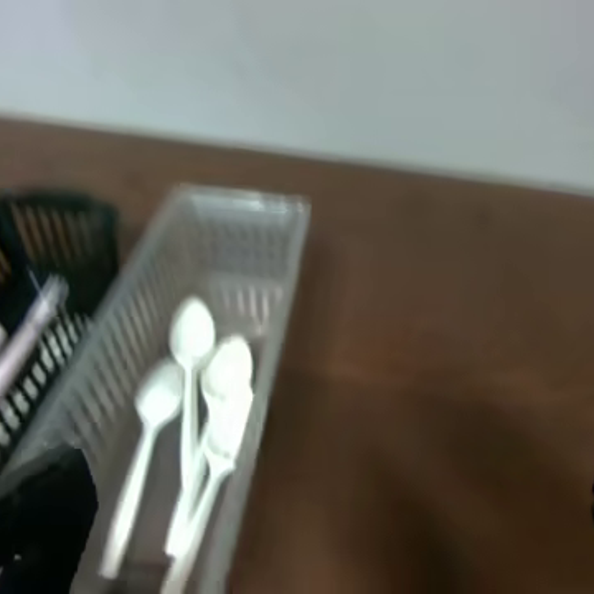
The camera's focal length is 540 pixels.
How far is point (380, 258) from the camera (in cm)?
56.2
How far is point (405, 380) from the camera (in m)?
0.452
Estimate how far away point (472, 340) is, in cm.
48.6
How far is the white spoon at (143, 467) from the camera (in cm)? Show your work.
True size ≈ 14.4 cm
Edge pixels: (128, 542), (167, 359)
Size in the image = √((167 − 128)² + (542 − 359)²) = 187 px
Depth = focal length × true size ÷ size in the image = 540 × 14.4 ÷ 187 = 41.6 cm
